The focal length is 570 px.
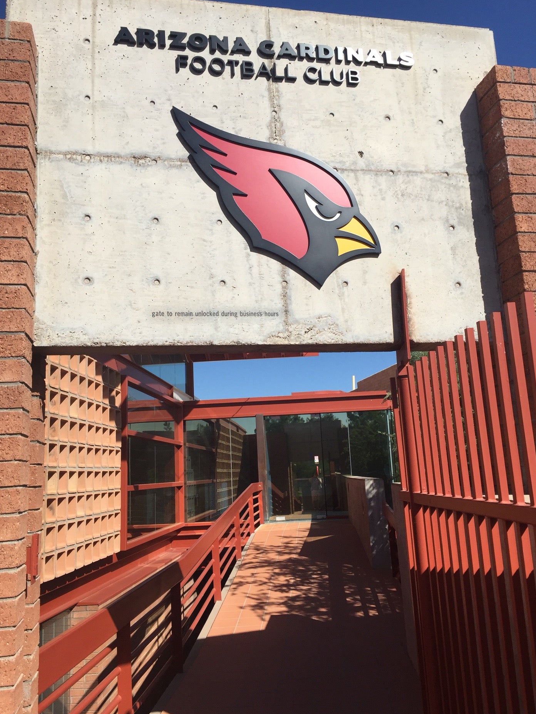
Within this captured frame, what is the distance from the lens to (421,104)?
15.6ft

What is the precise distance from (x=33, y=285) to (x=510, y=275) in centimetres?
351

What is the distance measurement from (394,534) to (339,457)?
8.98m

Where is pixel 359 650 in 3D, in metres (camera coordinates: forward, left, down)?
(6.05, -0.97, 3.12)

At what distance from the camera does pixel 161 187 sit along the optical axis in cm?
431

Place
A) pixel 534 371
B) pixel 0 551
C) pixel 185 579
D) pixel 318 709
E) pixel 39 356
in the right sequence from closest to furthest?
pixel 534 371
pixel 0 551
pixel 39 356
pixel 318 709
pixel 185 579

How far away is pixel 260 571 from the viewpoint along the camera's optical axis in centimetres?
949

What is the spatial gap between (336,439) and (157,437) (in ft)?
23.2

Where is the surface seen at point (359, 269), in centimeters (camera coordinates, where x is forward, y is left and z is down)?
(445, -71, -69)

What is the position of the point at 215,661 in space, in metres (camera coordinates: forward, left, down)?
(6.04, 0.55, 3.23)

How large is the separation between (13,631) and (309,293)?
292 cm

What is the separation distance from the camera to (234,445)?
1842 centimetres

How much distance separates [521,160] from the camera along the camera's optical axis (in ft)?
14.5

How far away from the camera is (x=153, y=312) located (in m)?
4.10

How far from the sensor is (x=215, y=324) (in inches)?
164

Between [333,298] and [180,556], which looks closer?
[333,298]

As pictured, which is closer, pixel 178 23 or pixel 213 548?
pixel 178 23

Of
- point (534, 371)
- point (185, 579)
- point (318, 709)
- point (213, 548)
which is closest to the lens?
point (534, 371)

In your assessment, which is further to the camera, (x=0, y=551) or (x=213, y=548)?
(x=213, y=548)

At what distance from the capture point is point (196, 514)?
14803mm

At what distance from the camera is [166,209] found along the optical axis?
169 inches

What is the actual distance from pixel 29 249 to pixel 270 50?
255 cm

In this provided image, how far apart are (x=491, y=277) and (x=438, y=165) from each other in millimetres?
1021
